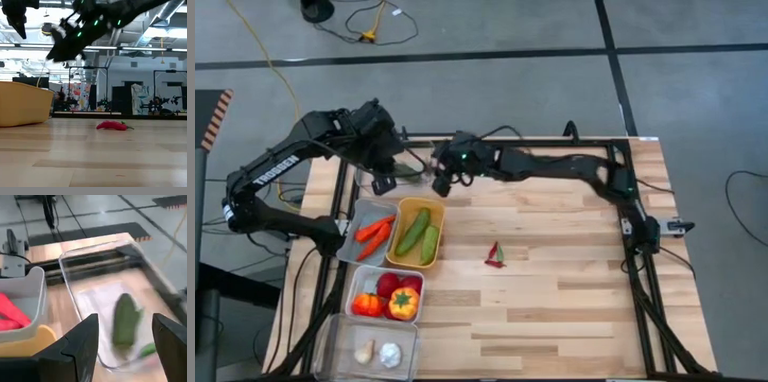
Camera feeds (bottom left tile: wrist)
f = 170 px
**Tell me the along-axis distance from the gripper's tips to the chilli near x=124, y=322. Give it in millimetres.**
169

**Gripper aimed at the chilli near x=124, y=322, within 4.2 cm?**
nope

